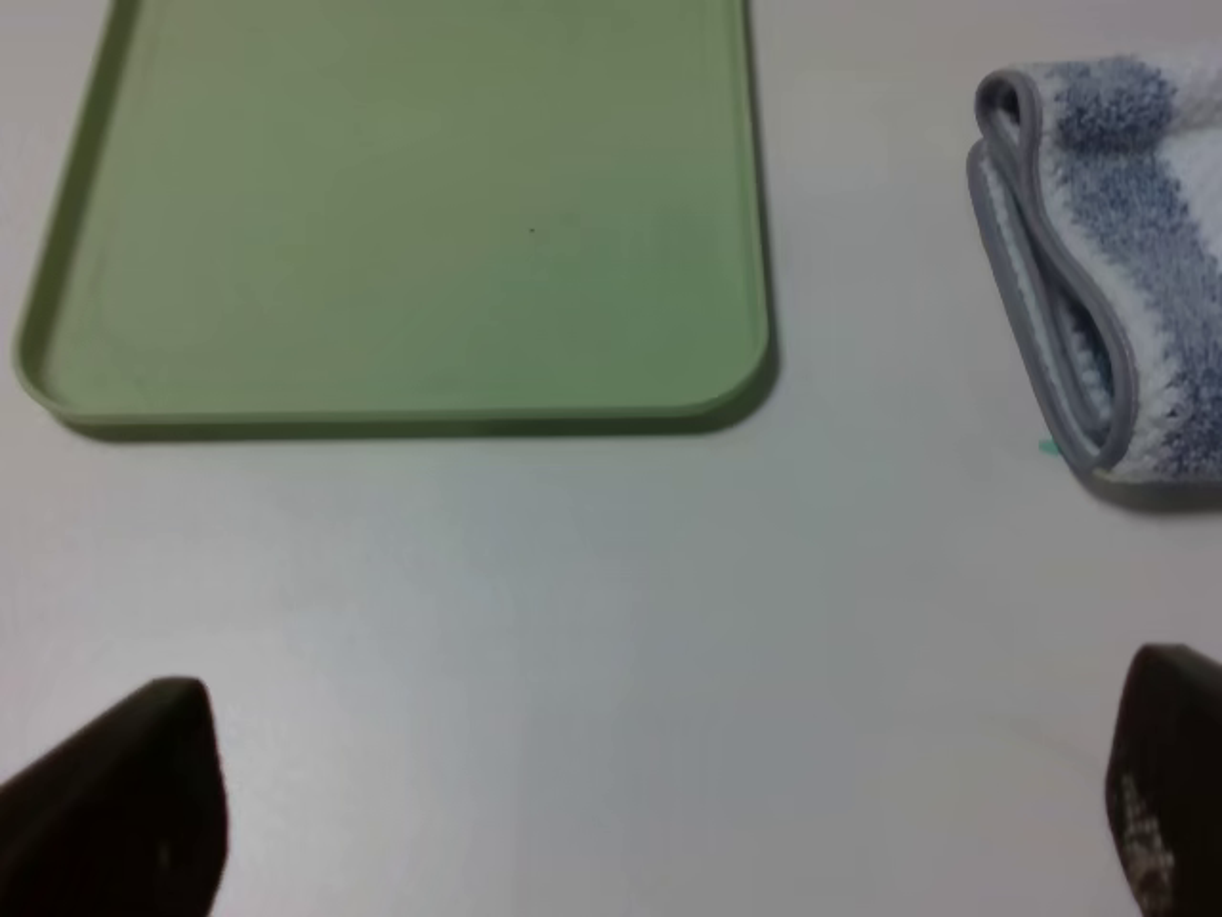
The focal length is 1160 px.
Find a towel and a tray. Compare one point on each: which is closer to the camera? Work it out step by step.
Towel: at (1096, 161), depth ≈ 40.8 cm
Tray: at (346, 218), depth ≈ 44.9 cm
Depths: 40.8 < 44.9
Answer: towel
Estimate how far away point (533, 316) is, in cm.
42.5
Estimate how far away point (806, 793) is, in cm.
34.3
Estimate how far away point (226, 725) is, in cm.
35.6
